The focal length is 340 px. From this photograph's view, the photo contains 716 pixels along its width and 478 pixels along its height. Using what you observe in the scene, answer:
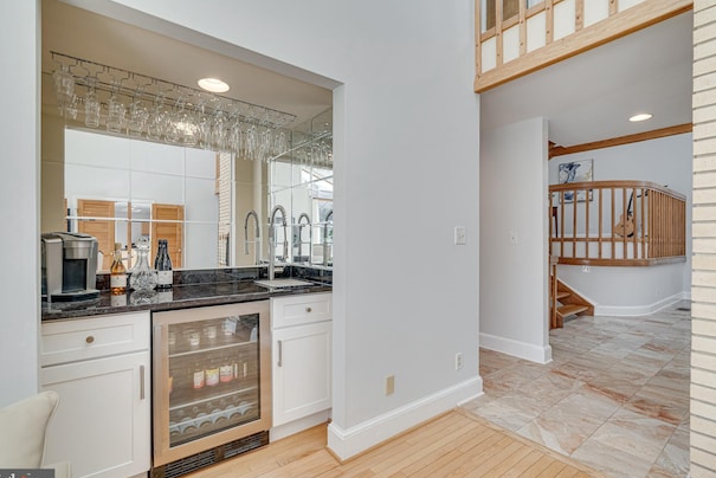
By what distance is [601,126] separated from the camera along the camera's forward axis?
347cm

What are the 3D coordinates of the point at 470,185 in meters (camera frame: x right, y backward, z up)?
(0.83, -2.52, 0.39)

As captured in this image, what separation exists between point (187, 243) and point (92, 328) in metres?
1.08

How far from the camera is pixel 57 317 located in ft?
4.42

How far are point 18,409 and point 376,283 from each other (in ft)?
4.98

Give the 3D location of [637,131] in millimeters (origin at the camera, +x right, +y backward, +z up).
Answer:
(2975, -3694, 1139)

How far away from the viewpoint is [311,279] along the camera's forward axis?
8.60 feet

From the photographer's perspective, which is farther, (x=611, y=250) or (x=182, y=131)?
(x=611, y=250)

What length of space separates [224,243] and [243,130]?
0.86 meters

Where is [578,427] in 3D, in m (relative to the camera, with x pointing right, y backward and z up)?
(1.37, -2.13, -1.18)

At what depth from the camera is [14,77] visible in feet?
3.61

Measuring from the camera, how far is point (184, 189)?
2453 millimetres

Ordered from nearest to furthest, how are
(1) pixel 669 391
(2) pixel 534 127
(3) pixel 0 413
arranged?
(3) pixel 0 413 < (1) pixel 669 391 < (2) pixel 534 127

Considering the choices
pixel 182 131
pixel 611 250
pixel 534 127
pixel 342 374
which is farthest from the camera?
pixel 611 250

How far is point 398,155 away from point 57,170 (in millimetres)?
2071

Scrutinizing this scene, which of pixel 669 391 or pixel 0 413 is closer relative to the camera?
pixel 0 413

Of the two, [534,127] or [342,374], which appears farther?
[534,127]

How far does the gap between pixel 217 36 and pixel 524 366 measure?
3408mm

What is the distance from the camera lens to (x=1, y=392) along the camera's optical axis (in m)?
1.06

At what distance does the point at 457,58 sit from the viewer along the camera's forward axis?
2.45m

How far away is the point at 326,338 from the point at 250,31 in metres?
1.73

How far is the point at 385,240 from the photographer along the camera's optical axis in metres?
2.03

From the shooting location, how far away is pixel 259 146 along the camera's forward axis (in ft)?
8.21
